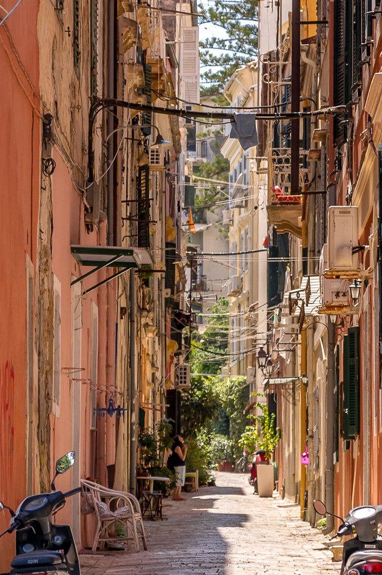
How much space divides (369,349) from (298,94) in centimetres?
960

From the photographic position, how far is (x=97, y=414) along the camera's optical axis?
22312 millimetres

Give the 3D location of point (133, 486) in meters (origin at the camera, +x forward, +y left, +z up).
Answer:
(27.09, 1.04, -3.57)

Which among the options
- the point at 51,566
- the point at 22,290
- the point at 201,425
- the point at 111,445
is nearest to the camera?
the point at 51,566

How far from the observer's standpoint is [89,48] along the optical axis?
812 inches

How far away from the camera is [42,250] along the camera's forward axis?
14901 mm

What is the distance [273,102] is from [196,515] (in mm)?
11327

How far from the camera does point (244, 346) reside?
75.4 meters

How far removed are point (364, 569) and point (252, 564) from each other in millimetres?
7811

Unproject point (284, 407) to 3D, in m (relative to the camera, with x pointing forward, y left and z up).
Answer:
(41.66, -2.59, -3.32)

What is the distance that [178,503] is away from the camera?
34.6 meters

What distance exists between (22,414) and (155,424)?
23.5m

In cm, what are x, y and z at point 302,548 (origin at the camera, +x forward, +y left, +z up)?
(2059, -151, -353)

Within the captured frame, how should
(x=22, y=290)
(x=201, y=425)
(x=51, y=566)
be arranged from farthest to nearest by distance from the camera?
(x=201, y=425) → (x=22, y=290) → (x=51, y=566)

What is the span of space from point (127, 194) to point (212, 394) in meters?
26.5

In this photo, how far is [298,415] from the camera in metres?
35.4

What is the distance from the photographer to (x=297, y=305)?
102 ft

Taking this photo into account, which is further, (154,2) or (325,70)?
(154,2)

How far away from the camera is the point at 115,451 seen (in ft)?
82.1

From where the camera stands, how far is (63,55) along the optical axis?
1700cm

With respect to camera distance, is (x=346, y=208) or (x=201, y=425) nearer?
(x=346, y=208)

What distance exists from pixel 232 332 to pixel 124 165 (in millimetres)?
44369

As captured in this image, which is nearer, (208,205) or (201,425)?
(201,425)
